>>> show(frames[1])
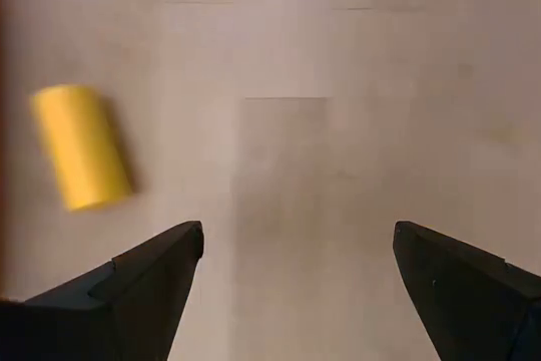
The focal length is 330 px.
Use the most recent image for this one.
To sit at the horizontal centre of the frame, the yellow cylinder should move right.
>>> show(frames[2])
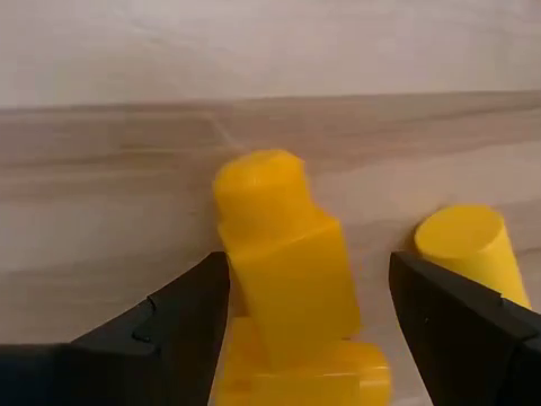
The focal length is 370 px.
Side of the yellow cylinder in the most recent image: right.
